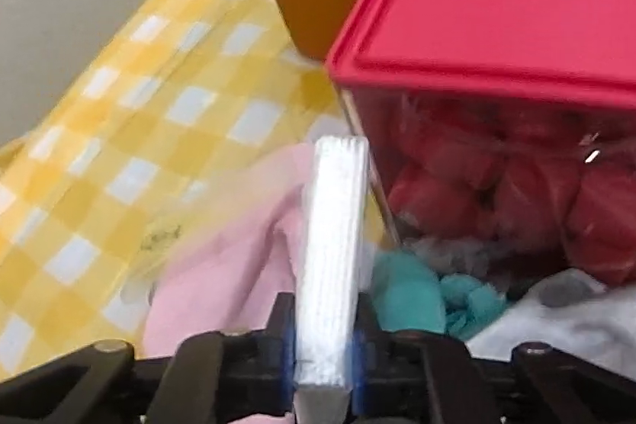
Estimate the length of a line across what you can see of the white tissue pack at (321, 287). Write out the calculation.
Physical size ≈ 1.3 cm
Edges: (296, 286), (359, 290)
Apparent size = √((359 - 296)² + (290 - 286)²) = 63 px
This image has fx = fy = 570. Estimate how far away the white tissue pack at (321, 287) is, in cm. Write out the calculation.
Distance = focal length · physical size / apparent size = 570 · 1.3 / 63 = 11.8 cm
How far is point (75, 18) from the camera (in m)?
0.511
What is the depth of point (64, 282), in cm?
29.6
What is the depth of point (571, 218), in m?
0.174
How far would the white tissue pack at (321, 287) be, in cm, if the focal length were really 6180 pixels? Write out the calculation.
Distance = focal length · physical size / apparent size = 6180 · 1.3 / 63 = 127.5 cm
